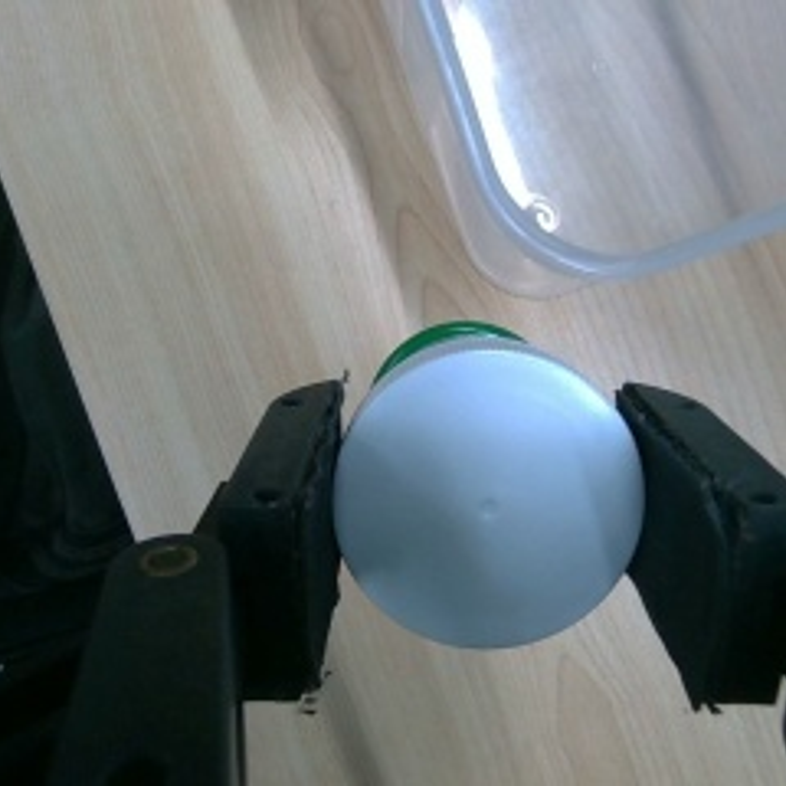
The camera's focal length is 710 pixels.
need width of the small bottle
1: 38 millimetres
2: 80 millimetres
3: 55 millimetres
1
The small bottle is how far from the camera?
1: 53 millimetres
2: 139 millimetres
3: 33 millimetres
4: 86 millimetres
4
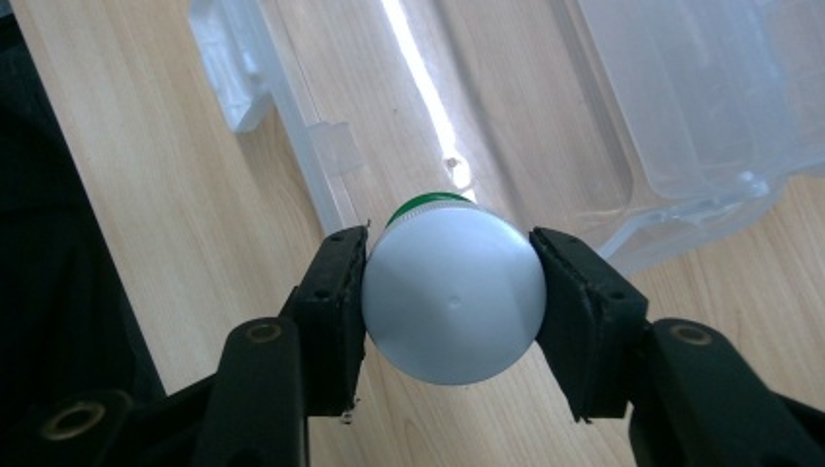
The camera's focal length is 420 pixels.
The small bottle is how far from the camera?
1: 144 millimetres
2: 86 millimetres
3: 52 millimetres
2
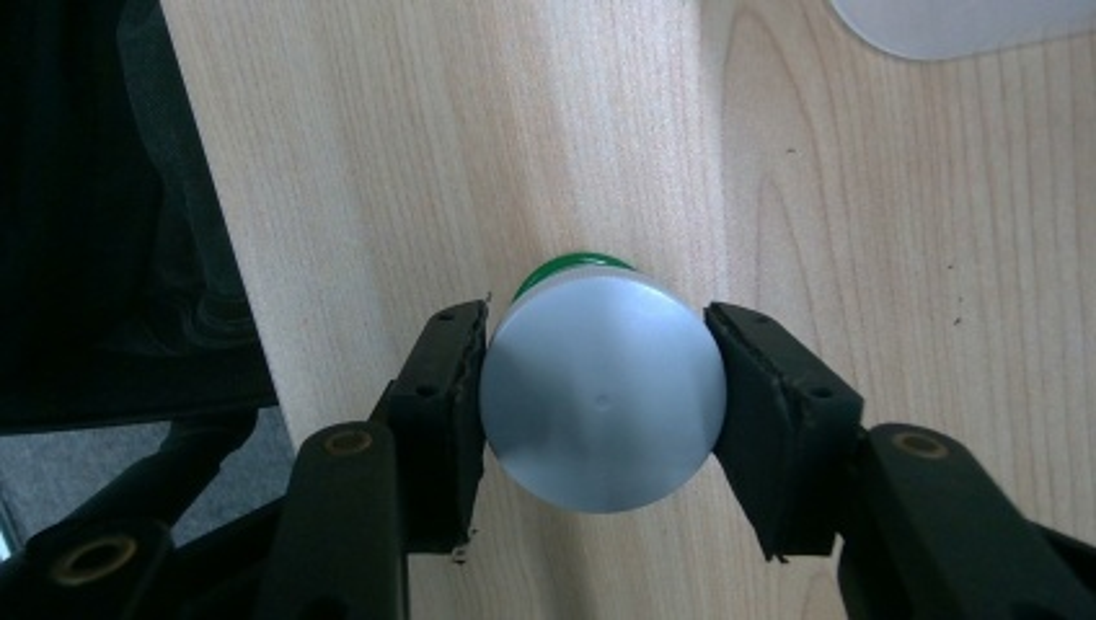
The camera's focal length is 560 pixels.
The small bottle @ (603, 383) is how far from the camera?
1: 83 millimetres
2: 59 millimetres
3: 42 millimetres
1
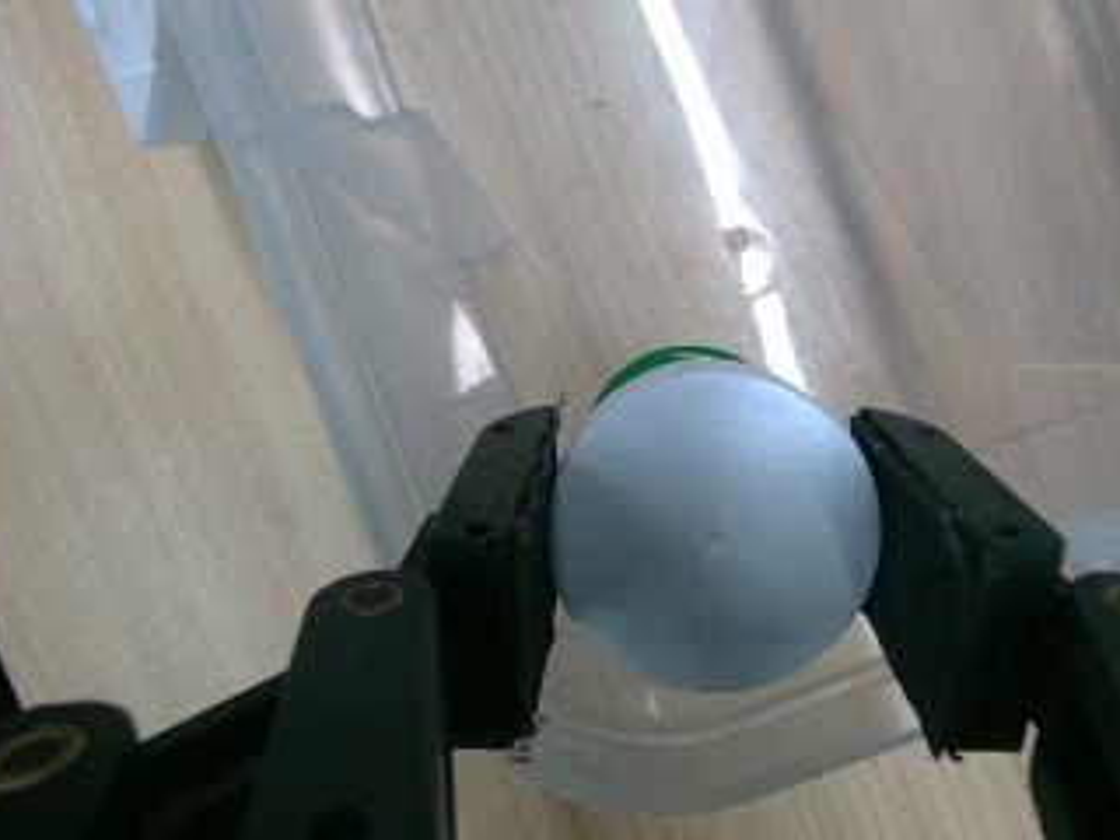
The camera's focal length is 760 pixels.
The white ball is how far from the camera?
1: 28 millimetres
2: 86 millimetres
3: 59 millimetres
4: 41 millimetres
2
